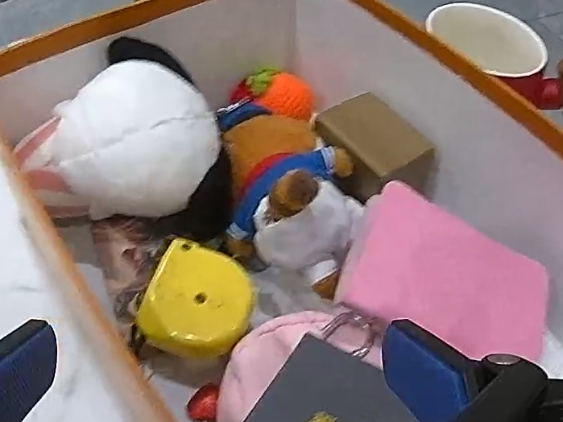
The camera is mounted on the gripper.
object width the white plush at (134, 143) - 0.070 m
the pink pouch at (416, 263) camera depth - 0.222 m
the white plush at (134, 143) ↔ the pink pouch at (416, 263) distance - 0.123 m
